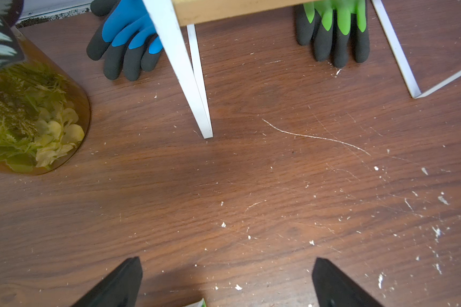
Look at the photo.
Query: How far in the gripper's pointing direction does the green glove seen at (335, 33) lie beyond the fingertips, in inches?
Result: 9.2 in.
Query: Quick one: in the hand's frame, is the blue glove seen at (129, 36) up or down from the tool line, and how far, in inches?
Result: Up by 4.6 in.
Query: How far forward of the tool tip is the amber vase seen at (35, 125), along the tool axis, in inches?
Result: 5.0 in.
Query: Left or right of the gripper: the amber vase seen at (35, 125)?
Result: Left.
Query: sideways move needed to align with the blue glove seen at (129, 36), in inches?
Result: Left by 5.1 in.
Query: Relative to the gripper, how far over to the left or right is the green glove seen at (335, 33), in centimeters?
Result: Right by 15.5 cm.
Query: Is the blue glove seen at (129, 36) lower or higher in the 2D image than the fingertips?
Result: Higher.
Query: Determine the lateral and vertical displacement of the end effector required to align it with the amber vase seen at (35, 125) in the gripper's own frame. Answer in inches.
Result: Left by 7.9 in / up by 1.2 in.
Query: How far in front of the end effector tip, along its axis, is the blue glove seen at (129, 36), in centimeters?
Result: 23.6 cm.
